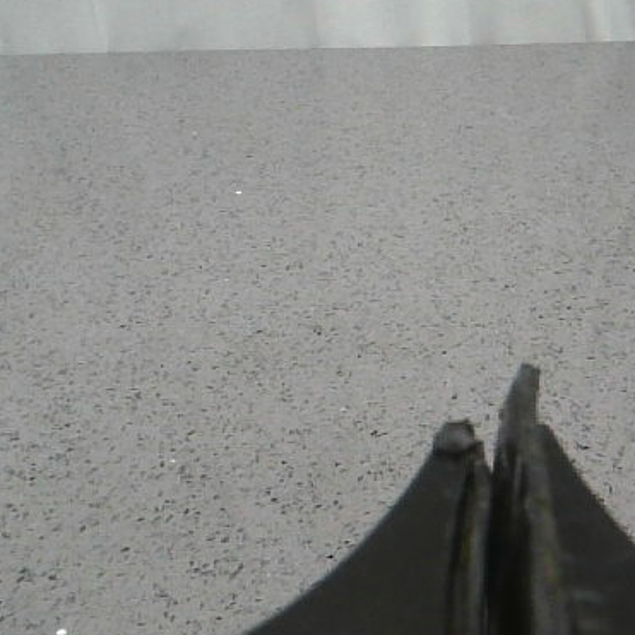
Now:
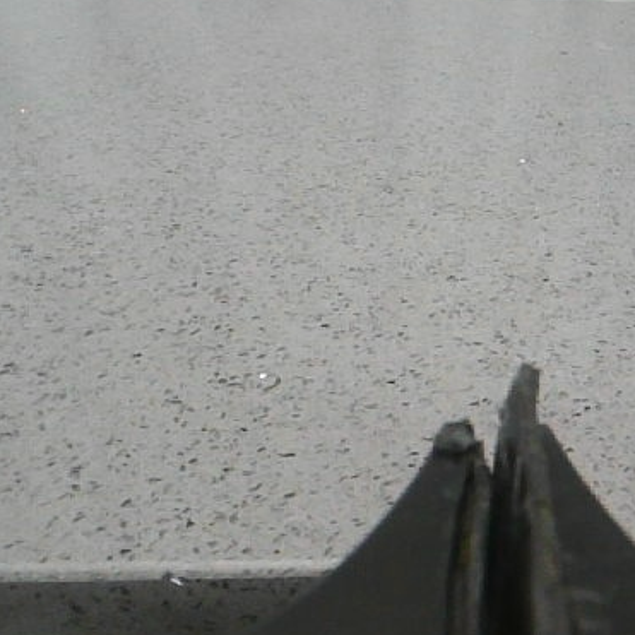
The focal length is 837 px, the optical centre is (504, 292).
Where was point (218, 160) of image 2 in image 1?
[164, 302]
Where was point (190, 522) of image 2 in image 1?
out of view
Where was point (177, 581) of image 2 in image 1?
out of view
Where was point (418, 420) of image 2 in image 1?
hidden
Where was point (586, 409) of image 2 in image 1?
hidden
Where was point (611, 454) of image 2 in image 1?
hidden
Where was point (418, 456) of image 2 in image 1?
hidden
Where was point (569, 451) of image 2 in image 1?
hidden
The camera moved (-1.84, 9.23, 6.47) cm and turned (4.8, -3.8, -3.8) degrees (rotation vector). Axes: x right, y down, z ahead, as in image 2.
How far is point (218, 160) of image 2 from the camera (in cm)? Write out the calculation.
In image 1: (164, 302)
Lens distortion: small
Without the rotation = (164, 302) rotated by (-4.8, 3.8, 3.8) degrees = (224, 351)
Parallax in y = 351 - 160 = 191 px
Pixels from centre = 351 - 292 = 59 px
Depth = (focal length * move down - pixels from centre * move ahead) / parallax = (837 * 9.23 - 59 * 6.47) / 191 = (7725.51 - 381.73) / 191 = 7343.78 / 191 = 38.4 cm
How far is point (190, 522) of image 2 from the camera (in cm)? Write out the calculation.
In image 1: out of view, so can't triangulate
Depth by eye ~ 19.2 cm
